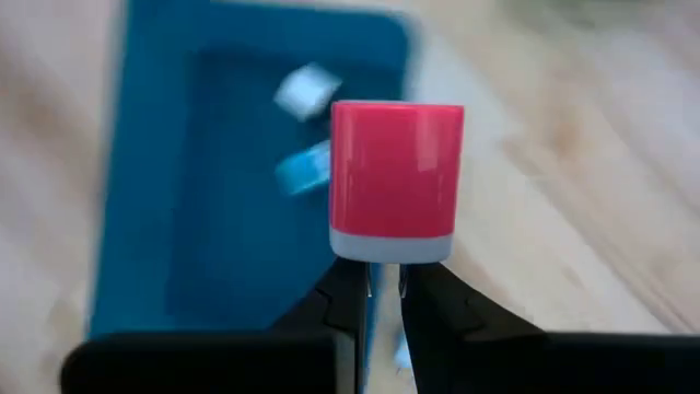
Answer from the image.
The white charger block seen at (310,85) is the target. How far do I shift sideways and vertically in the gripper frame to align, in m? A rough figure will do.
Shift 0.04 metres to the left and 0.04 metres up.

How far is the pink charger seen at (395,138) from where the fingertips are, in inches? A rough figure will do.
Close to 2 inches.

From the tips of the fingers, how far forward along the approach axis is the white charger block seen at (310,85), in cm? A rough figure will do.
Approx. 16 centimetres.

